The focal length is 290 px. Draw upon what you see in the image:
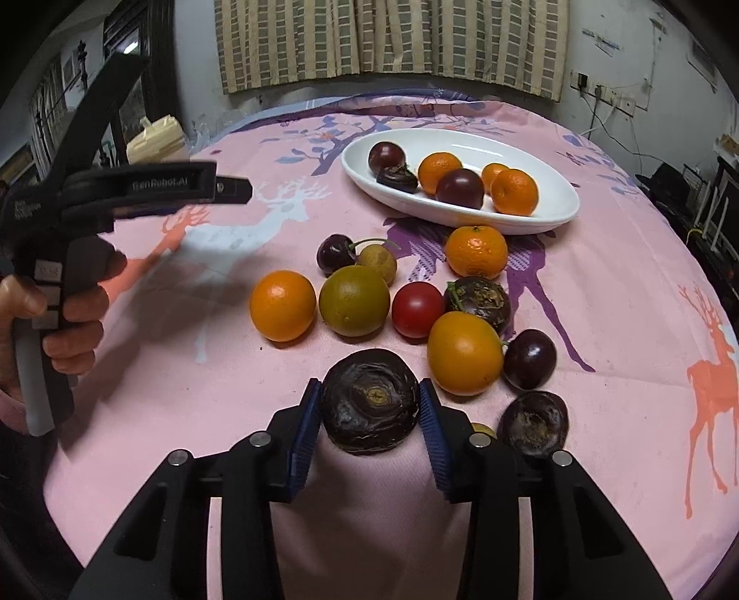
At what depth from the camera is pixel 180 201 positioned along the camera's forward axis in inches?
4.08

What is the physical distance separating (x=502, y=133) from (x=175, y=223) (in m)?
0.612

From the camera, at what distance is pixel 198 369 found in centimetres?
14.5

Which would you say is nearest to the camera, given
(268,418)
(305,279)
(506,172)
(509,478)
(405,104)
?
(509,478)

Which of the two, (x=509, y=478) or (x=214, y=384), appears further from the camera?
(x=214, y=384)

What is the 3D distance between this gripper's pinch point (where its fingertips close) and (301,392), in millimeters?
37

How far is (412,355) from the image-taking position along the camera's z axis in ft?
0.490

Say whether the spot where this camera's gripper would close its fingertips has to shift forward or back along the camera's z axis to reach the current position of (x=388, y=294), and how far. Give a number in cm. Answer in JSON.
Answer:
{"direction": "forward", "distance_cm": 2.0}

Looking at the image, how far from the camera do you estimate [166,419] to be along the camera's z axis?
0.404ft

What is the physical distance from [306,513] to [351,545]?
0.077 feet

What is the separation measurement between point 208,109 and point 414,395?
1.709 metres

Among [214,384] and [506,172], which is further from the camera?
[506,172]

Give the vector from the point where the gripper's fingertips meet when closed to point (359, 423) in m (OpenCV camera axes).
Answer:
(-0.006, 0.006, -0.024)

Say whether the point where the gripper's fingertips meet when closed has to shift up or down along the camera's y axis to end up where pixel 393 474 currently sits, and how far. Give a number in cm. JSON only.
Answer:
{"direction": "down", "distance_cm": 3.3}

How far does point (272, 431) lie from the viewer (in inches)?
3.28

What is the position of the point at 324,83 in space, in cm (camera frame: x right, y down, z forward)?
(-20.2, -98.7, 90.3)

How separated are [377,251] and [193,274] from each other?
153mm

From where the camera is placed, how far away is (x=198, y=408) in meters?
0.129

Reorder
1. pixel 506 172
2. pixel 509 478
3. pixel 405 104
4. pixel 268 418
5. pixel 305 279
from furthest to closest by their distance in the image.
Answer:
pixel 405 104 > pixel 506 172 > pixel 305 279 > pixel 268 418 > pixel 509 478

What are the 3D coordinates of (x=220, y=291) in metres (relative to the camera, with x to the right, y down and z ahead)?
(-0.110, -0.017, 0.187)

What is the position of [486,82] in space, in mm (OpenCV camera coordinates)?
(435, -876, 739)

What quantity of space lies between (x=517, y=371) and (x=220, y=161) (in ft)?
1.659

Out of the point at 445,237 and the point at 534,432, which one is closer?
the point at 534,432

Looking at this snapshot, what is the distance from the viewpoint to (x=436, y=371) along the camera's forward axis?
124 mm

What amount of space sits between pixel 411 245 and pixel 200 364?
6.56 inches

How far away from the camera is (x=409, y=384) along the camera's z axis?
0.116 metres

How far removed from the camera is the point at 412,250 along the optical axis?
20.3 cm
